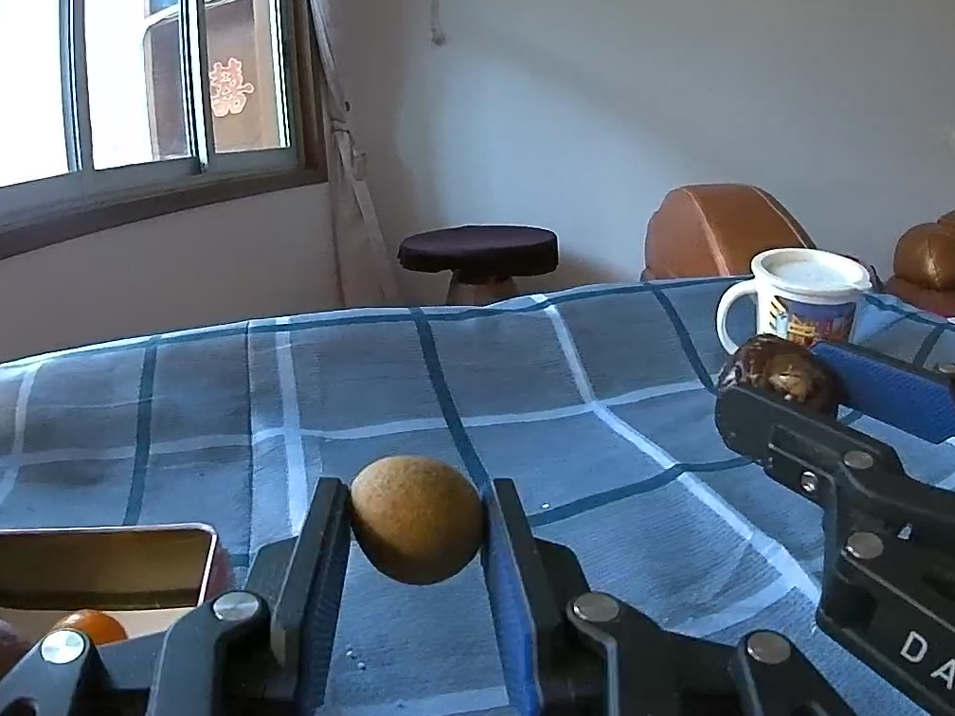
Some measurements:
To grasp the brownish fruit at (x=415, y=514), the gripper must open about 2.5 cm.
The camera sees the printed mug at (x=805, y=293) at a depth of 33.0 cm.
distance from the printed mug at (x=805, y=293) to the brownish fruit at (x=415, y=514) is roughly 35.8 cm
